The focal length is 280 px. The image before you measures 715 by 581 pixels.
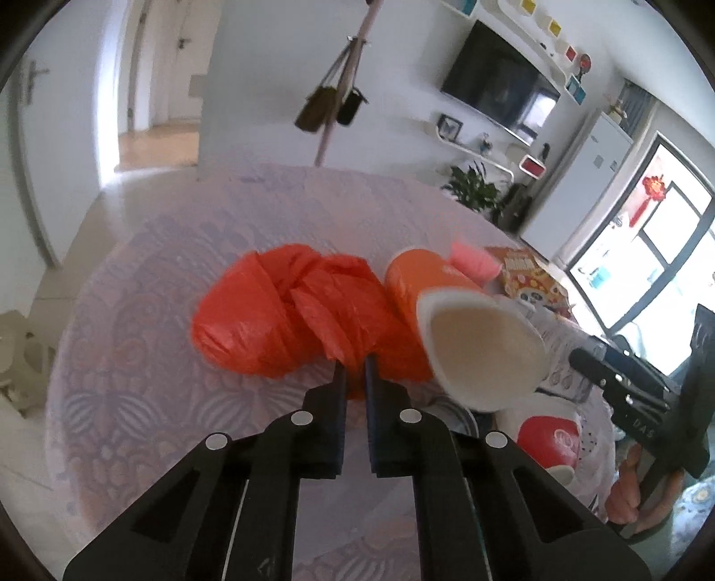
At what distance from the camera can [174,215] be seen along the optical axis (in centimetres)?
20.0

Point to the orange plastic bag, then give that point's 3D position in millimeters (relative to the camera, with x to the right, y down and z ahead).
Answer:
(286,322), at (-32, 12, 122)

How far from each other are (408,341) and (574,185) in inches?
110.50

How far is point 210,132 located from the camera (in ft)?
3.926

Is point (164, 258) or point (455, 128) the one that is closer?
point (164, 258)

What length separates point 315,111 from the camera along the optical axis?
1.056 m

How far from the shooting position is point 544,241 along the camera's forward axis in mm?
2270

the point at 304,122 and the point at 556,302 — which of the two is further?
the point at 304,122

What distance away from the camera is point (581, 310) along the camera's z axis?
6.859ft

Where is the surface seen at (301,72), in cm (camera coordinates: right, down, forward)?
(-29.1, -118.4, 107.2)

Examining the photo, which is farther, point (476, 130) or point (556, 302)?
point (476, 130)

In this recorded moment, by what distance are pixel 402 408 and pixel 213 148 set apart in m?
1.727

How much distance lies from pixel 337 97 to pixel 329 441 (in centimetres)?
140.4

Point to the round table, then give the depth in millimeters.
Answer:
(148, 402), 113 millimeters

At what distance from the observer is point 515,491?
0.046m

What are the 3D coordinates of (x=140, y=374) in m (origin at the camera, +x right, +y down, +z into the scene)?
(-0.127, 0.046, 0.120)

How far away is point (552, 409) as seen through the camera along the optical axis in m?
0.152

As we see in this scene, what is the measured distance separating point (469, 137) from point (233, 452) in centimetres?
218.0

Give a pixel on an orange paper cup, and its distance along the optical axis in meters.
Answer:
[455, 322], 0.109 meters

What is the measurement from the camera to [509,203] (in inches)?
86.08
